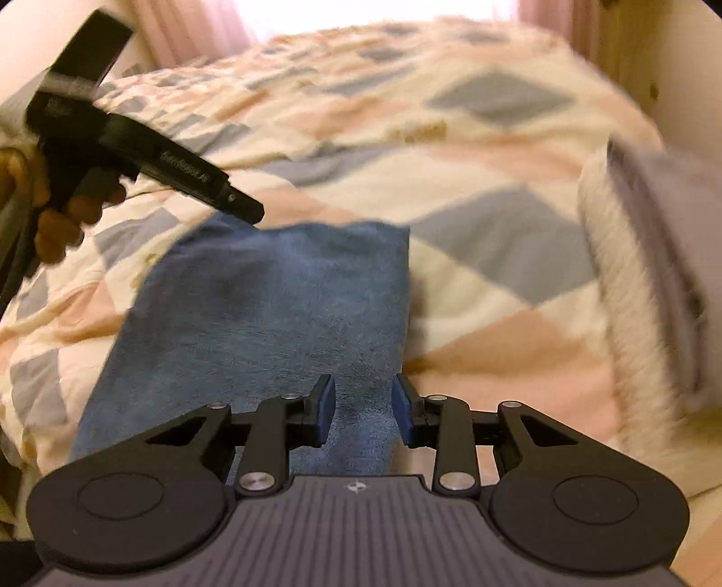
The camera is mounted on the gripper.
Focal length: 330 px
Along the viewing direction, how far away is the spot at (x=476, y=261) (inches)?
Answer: 9.8 inches
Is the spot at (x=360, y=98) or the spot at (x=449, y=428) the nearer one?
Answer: the spot at (x=449, y=428)
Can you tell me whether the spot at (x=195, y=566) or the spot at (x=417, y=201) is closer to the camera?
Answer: the spot at (x=195, y=566)
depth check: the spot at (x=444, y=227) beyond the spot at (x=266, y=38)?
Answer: no
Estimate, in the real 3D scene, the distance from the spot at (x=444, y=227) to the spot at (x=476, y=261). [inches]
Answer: 1.7 inches
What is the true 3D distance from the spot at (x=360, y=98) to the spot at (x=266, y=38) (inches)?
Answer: 63.7 inches
